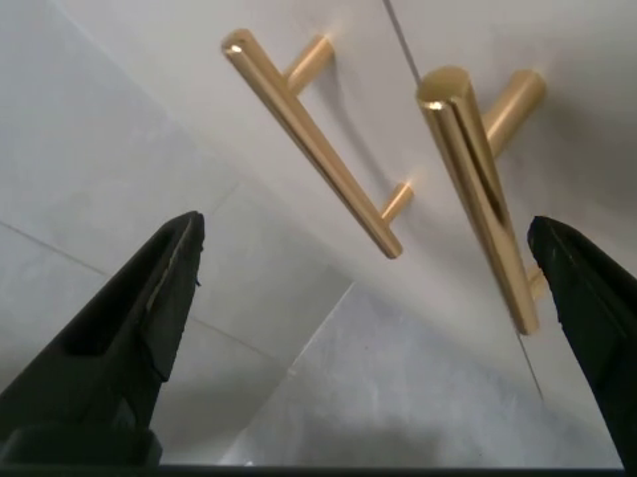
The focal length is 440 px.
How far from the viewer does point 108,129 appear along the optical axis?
1.534ft

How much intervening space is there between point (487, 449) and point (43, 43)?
2.601 feet

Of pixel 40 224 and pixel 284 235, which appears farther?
pixel 284 235

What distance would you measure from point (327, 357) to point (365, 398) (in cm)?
12.0

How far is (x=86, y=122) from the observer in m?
0.45

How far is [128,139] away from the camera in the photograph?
0.48 m

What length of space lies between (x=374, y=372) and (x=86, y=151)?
619mm

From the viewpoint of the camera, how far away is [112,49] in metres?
0.42

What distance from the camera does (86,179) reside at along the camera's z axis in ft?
1.58

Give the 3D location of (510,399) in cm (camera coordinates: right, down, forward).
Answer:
(31.9, 26.9, 70.4)

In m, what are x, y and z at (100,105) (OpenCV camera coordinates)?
(-0.224, -0.137, 0.452)

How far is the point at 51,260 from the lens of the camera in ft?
1.65

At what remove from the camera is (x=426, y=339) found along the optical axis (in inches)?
31.98

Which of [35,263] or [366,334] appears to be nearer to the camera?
[35,263]

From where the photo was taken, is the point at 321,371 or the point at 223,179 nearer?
the point at 223,179

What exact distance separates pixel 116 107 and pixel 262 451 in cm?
70.7

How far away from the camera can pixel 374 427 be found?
78.6 cm

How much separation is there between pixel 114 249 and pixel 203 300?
6.85 inches

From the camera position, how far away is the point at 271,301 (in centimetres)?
74.6

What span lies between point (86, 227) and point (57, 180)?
0.06 meters

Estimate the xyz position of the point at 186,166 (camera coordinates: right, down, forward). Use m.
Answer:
(-0.161, -0.089, 0.536)
